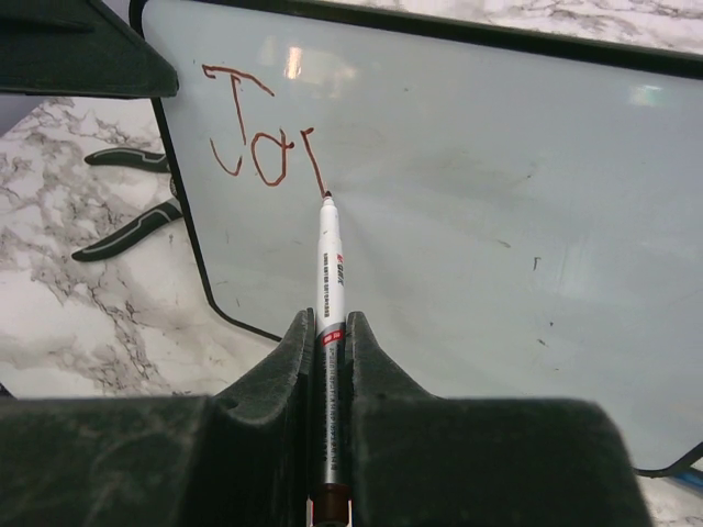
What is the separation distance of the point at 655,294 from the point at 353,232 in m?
0.134

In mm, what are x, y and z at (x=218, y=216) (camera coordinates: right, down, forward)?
(-77, -28, 242)

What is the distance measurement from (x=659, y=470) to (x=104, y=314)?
395 mm

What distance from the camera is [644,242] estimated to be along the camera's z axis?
0.163m

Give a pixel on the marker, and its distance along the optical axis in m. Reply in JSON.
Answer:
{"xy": [331, 269], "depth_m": 0.154}

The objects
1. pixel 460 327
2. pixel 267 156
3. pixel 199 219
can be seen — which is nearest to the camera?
pixel 267 156

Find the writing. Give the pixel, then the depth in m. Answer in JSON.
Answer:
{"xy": [259, 136], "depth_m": 0.197}

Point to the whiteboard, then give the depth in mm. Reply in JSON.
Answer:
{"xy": [494, 198], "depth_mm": 175}

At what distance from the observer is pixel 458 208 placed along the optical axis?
18.5 centimetres

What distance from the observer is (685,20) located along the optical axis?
0.414 metres

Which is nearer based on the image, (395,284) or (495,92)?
(495,92)

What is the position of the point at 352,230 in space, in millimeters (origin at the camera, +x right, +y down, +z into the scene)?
(-1, -18, 216)

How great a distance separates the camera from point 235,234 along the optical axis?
24.6cm

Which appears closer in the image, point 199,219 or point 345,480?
point 345,480

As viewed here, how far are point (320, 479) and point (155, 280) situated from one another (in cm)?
30.7

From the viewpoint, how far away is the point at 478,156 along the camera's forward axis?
0.167 m

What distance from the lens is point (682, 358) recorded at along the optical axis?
19.0 centimetres

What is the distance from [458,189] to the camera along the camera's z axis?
0.589 feet

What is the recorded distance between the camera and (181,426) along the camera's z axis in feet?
0.119

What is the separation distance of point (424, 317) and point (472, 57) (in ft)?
0.438
